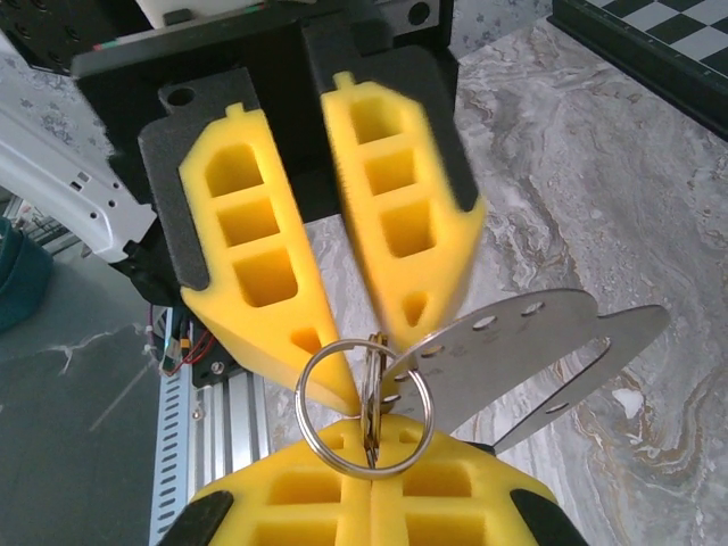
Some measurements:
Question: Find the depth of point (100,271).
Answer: It's about 0.683 metres away.

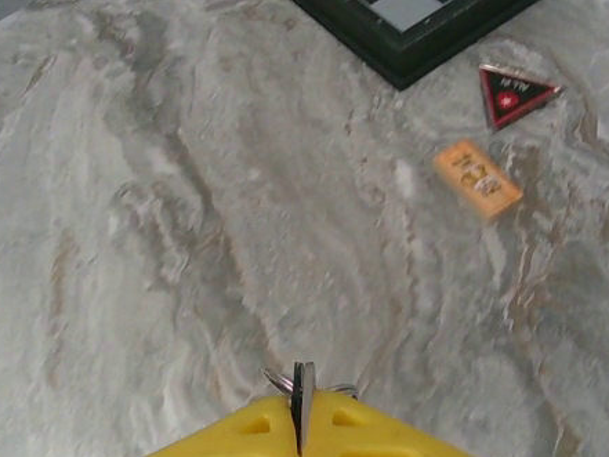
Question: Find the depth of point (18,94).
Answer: It's about 0.507 metres away.

